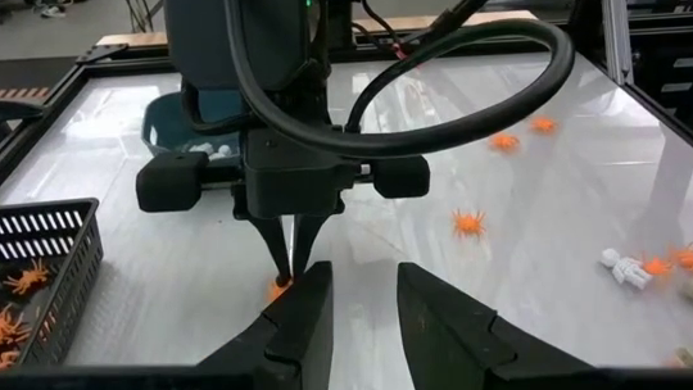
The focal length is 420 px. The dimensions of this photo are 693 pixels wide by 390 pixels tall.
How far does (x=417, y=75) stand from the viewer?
0.574 meters

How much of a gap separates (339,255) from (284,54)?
19.6cm

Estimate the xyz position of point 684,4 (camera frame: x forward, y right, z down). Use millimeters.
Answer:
(687, 534, -301)

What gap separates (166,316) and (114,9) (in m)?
3.930

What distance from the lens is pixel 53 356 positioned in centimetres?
25.0

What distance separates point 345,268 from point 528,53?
18.68 inches

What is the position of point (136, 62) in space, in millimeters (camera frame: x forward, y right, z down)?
(596, -307, -194)

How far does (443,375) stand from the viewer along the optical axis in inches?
2.94

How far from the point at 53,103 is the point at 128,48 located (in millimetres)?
172

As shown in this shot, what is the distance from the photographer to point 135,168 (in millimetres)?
427

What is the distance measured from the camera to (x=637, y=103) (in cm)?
50.9

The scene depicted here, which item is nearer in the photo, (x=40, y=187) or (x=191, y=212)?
(x=191, y=212)

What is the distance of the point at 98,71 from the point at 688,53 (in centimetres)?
85.8

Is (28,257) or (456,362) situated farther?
(28,257)

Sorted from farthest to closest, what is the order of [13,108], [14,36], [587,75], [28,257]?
[14,36] → [587,75] → [13,108] → [28,257]

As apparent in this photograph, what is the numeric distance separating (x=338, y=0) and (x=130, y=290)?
0.456 meters

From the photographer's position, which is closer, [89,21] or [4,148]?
[4,148]

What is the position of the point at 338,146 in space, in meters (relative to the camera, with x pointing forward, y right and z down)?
(0.137, -0.003, -0.016)

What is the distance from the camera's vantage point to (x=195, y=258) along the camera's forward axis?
33.4 cm

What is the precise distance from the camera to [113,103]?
0.532 metres

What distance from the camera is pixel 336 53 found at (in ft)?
1.984

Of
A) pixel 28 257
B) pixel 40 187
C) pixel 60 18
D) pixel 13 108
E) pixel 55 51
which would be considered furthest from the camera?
pixel 60 18

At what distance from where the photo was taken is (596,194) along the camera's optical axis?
387 mm
